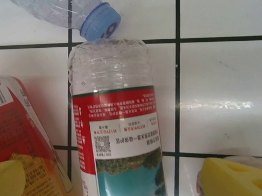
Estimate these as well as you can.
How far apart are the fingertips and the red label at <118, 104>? 0.049 meters
